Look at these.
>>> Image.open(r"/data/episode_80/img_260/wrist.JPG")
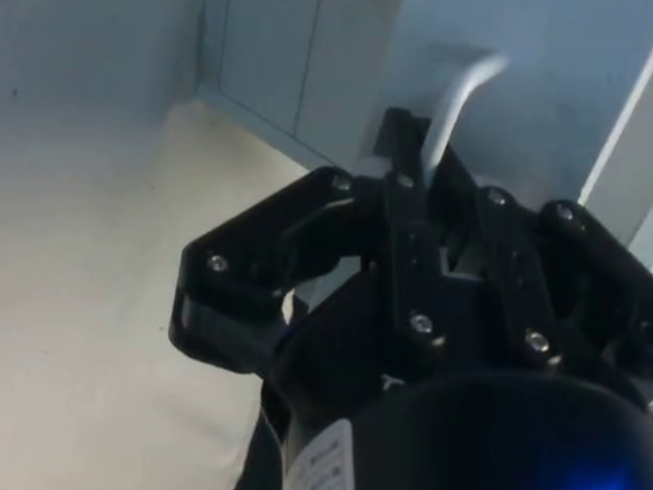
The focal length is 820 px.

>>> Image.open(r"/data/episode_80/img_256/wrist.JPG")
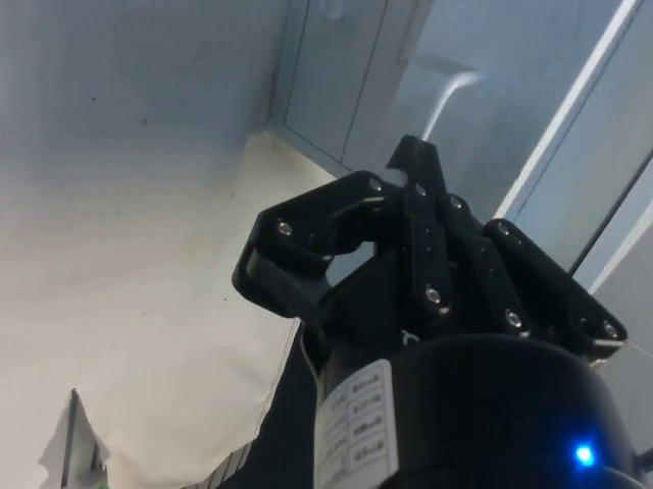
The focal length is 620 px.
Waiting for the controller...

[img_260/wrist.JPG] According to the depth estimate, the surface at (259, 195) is 76.6 cm from the camera.
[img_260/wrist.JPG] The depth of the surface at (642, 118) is 41.9 cm.
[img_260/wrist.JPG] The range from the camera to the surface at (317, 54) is 53.2 cm.
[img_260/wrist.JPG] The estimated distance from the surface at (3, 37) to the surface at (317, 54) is 18.9 cm.
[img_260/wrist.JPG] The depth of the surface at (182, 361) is 83.3 cm.
